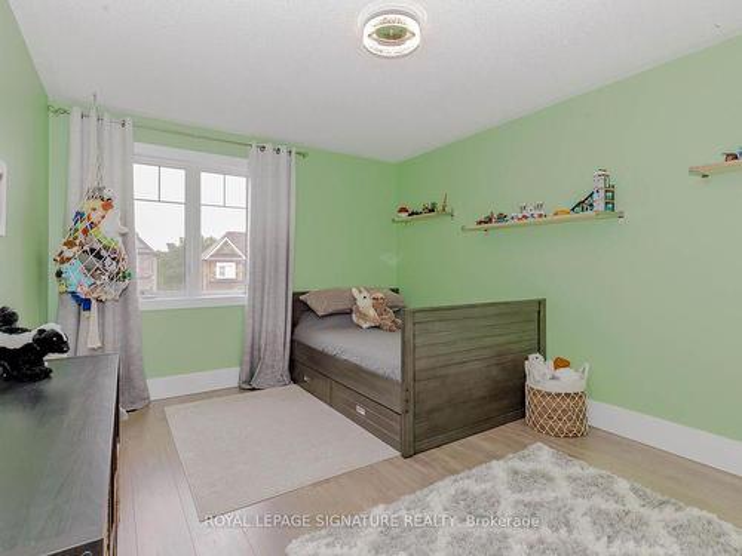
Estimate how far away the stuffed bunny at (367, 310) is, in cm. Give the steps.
Opposite edges: (360, 287), (367, 329)
Actual span ≈ 38.4 cm
Apparent span = √((367 − 360)² + (329 − 287)²) = 43 px
Focal length ≈ 400 px
Depth = focal length × actual span ÷ apparent span = 400 × 38.4 ÷ 43 = 357.2 cm
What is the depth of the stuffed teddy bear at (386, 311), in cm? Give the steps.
Opposite edges: (372, 293), (397, 331)
Actual span ≈ 40.7 cm
Apparent span = √((397 − 372)² + (331 − 293)²) = 45 px
Depth = focal length × actual span ÷ apparent span = 400 × 40.7 ÷ 45 = 361.8 cm
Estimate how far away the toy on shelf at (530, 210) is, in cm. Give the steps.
Opposite edges: (510, 216), (545, 212)
Actual span ≈ 26.9 cm
Apparent span = √((545 − 510)² + (216 − 212)²) = 35 px
Depth = focal length × actual span ÷ apparent span = 400 × 26.9 ÷ 35 = 307.4 cm
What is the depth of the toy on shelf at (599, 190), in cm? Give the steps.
Opposite edges: (570, 207), (615, 207)
Actual span ≈ 28.7 cm
Apparent span = 615 − 570 = 45 px
Depth = focal length × actual span ÷ apparent span = 400 × 28.7 ÷ 45 = 255.1 cm
